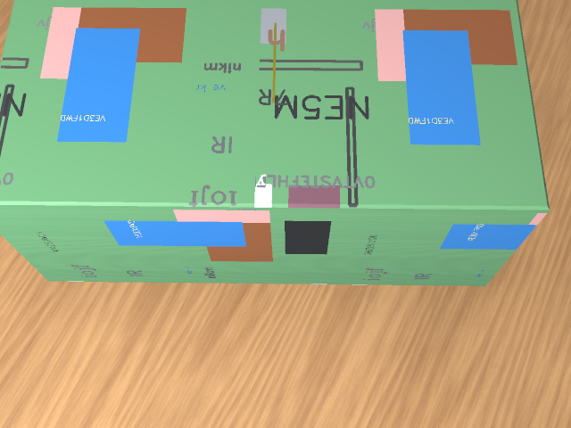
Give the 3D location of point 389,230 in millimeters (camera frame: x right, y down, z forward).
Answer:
(30, 5, 201)

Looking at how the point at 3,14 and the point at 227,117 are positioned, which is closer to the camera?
the point at 227,117

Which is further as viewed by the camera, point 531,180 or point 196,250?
point 196,250

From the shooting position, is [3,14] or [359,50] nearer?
[359,50]

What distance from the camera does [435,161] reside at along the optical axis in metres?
0.192

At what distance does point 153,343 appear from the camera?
0.241m

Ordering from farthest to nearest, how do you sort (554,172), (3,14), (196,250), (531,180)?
(3,14)
(554,172)
(196,250)
(531,180)

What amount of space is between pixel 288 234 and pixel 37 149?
0.248ft

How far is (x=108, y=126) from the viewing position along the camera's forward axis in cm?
19.7

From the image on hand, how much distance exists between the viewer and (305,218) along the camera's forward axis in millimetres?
194

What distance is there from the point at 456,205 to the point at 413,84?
0.131 ft

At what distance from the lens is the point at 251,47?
208mm

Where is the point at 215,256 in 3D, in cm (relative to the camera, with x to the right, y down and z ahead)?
(-2.3, 1.4, 22.3)

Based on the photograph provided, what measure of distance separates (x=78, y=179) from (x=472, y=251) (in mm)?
120

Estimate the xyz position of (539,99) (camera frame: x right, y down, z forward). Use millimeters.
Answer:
(103, -47, 281)

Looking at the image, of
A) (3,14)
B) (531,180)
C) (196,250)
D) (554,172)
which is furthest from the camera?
(3,14)

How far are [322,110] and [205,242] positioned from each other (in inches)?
2.12

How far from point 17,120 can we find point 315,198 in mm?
89

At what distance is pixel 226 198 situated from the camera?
18.8 cm

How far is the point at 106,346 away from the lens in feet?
0.791

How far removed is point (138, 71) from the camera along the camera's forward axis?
20.5 centimetres

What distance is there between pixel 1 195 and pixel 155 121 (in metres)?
0.047

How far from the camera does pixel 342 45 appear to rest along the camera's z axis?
208 mm
